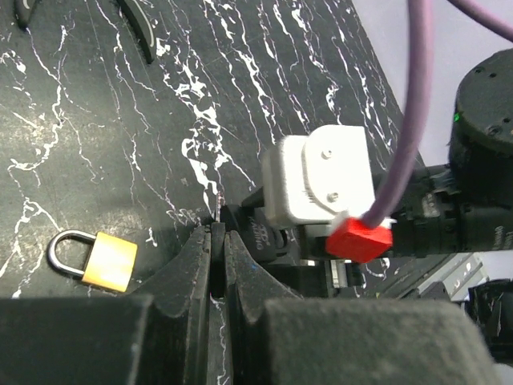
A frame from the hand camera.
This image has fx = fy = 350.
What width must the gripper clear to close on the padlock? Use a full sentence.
The physical width of the padlock comes out to 1.3 in.

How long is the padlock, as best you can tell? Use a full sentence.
The real-world length of the padlock comes to approximately 2.3 in.

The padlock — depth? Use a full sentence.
In this image, the depth of the padlock is roughly 9.3 in.

